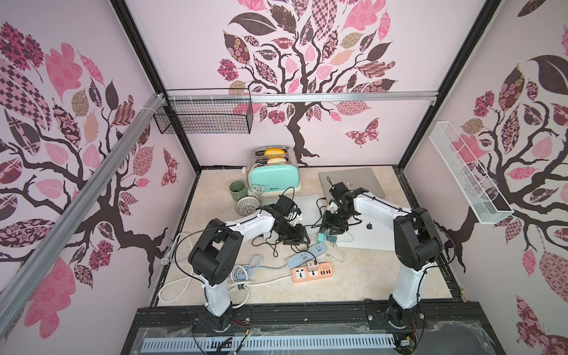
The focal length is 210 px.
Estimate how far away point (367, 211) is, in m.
0.651
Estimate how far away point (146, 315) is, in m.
0.779
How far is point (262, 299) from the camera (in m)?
0.803
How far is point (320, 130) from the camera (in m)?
1.105
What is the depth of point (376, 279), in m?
0.844
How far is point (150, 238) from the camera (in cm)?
86.6
